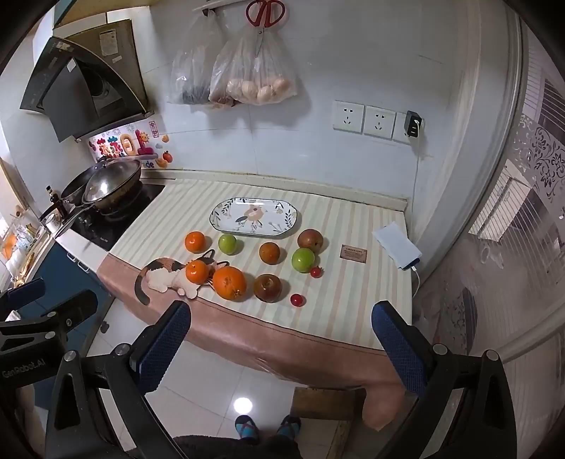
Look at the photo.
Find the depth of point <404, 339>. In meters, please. Somewhere near 0.077 meters.
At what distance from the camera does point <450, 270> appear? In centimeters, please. Point <450, 270> sits about 52.8 centimeters away.
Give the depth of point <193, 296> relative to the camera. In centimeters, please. The camera is 51.8 centimeters from point <193, 296>.
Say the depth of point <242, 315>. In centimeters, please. That's 48.1 centimeters.
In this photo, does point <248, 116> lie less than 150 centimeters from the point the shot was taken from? yes
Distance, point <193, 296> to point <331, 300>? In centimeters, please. About 34.3 centimeters, straight-line.
